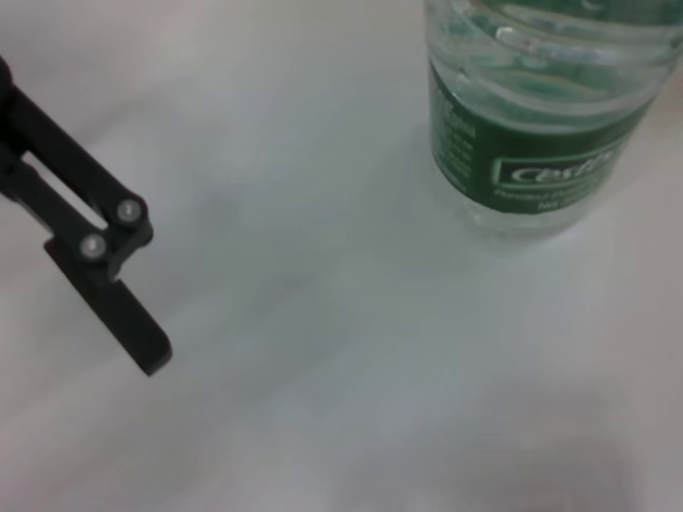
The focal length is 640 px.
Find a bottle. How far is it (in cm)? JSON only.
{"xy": [544, 85], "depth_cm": 13.8}
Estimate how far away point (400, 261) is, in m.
0.224
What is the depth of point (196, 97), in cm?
25.7
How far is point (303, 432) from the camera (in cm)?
21.1
